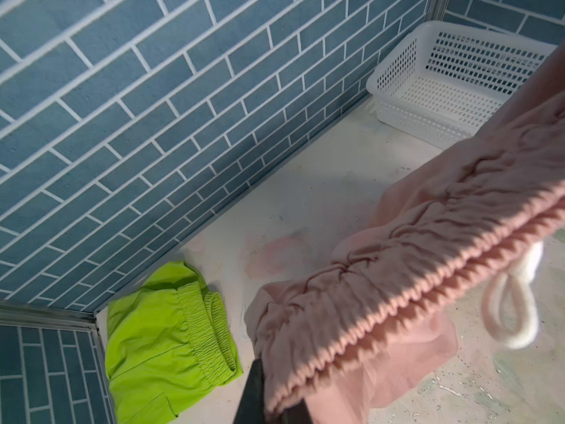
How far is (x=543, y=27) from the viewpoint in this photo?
1.886 ft

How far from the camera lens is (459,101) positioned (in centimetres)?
66.7

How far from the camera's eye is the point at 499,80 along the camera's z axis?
0.623 meters

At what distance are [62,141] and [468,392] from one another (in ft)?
2.454

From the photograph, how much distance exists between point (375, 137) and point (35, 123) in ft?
2.249

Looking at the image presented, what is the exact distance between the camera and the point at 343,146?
0.675 metres

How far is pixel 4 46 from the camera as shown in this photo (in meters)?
0.262

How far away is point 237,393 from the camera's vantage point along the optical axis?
0.450 metres

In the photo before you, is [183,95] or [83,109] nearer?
[83,109]

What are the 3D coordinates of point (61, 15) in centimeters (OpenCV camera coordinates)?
(-25.6, -21.2, 27.9)

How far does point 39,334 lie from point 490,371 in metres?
0.900

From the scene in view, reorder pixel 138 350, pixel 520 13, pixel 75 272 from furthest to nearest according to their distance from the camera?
pixel 520 13 > pixel 75 272 > pixel 138 350

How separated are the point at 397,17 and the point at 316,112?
0.919ft

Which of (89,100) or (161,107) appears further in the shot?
(161,107)

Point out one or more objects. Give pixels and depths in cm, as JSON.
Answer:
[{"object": "white perforated basket", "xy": [398, 73], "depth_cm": 68.0}]

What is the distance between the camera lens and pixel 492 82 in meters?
0.633

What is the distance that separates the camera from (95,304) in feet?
1.954

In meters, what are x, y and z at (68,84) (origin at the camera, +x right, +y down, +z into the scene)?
(-0.286, -0.158, 0.315)
